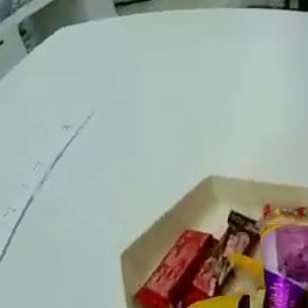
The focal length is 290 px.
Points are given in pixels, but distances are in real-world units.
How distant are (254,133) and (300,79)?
0.139 meters

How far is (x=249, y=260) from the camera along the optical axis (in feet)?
0.686

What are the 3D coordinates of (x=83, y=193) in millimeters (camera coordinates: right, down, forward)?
(-95, 47, 365)

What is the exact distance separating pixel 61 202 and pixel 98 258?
0.356 ft

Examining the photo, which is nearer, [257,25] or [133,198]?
[133,198]

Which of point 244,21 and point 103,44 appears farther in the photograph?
point 103,44

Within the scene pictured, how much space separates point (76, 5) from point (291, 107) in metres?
2.913

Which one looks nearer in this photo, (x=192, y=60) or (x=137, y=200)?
(x=137, y=200)

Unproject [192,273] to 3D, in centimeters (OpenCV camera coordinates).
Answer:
(2.6, 9.7, 22.3)

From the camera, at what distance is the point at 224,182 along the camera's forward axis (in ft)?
0.866

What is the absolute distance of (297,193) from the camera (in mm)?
229

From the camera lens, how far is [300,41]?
0.467 meters

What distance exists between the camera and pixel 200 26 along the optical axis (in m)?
0.624

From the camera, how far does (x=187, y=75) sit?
47.5cm

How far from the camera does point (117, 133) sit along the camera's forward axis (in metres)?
0.424

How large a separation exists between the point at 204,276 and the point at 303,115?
9.45 inches

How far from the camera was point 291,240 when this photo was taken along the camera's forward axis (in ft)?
0.397
